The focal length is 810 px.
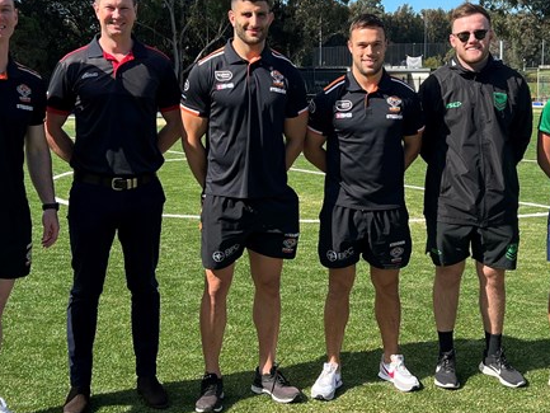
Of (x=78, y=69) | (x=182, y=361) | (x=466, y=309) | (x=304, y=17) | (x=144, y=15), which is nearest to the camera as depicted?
(x=78, y=69)

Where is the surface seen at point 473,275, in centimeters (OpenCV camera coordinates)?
(175, 61, 708)

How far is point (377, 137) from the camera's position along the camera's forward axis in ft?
14.0

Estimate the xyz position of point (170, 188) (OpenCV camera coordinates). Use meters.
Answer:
(-1.55, -0.27, 12.51)

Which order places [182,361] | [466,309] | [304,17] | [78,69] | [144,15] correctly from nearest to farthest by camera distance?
[78,69] < [182,361] < [466,309] < [144,15] < [304,17]

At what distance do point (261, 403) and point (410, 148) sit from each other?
160cm

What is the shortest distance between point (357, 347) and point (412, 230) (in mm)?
3867

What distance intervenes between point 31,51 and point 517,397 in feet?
131

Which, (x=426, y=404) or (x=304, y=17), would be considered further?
(x=304, y=17)

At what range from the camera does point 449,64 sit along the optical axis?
4.56 meters

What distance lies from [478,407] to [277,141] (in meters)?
1.72

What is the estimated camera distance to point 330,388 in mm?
4357

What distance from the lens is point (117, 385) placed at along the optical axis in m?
4.65

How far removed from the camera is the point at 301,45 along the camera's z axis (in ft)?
175

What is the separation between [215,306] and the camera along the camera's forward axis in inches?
170

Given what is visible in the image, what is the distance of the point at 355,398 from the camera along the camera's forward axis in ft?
14.3

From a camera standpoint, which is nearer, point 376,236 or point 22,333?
point 376,236

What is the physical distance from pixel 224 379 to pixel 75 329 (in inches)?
36.9

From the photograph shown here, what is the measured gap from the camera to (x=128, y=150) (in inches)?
161

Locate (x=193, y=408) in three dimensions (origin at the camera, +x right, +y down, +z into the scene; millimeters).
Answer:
(-412, 1041, 4297)

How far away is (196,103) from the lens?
4.18 meters

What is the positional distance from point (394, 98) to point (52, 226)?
189 cm

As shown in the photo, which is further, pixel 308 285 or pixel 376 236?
pixel 308 285
